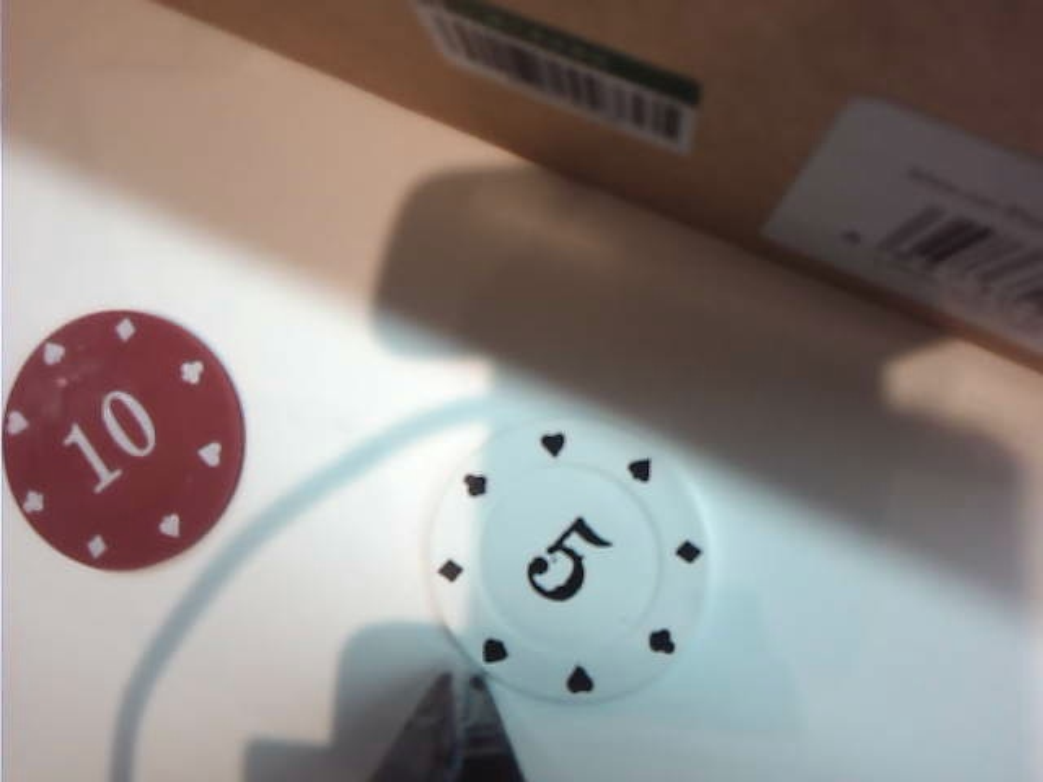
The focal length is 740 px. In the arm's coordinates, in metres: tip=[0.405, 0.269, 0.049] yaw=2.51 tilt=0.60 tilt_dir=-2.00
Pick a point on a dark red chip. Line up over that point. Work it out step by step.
Dark red chip: at (123, 437)
Where the gripper would land: (478, 652)
Offset right in the image ≈ -0.054 m
Offset up in the image ≈ 0.030 m
Image right, in the arm's axes = (cos(yaw), sin(yaw)) = (cos(2.51), sin(2.51)) = (-0.807, 0.590)
Image up, in the arm's axes = (-sin(yaw), cos(yaw)) = (-0.590, -0.807)
Move = offset right × image right + offset up × image up = -0.054 × (-0.807, 0.590) + 0.030 × (-0.590, -0.807) = (0.026, -0.056) m
New position = tip + move = (0.405, 0.269) + (0.026, -0.056) = (0.431, 0.213) m
Length of the move = √(0.026² + (-0.056)²) = 0.062 m
Already lined up (within 0.02 m)? 0.062 ≥ 0.02, so no
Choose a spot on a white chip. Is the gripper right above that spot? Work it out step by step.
White chip: at (571, 561)
Where the gripper would land: (478, 652)
Offset right in the image ≈ 0.014 m
Offset up in the image ≈ 0.014 m
Image right, in the arm's axes = (cos(yaw), sin(yaw)) = (cos(2.51), sin(2.51)) = (-0.807, 0.590)
Image up, in the arm's axes = (-sin(yaw), cos(yaw)) = (-0.590, -0.807)
Move = offset right × image right + offset up × image up = 0.014 × (-0.807, 0.590) + 0.014 × (-0.590, -0.807) = (-0.020, -0.003) m
New position = tip + move = (0.405, 0.269) + (-0.020, -0.003) = (0.385, 0.266) m
Length of the move = √((-0.020)² + (-0.003)²) = 0.02022 m
Lined up (within 0.02 m)? 0.02022 ≥ 0.02, so no
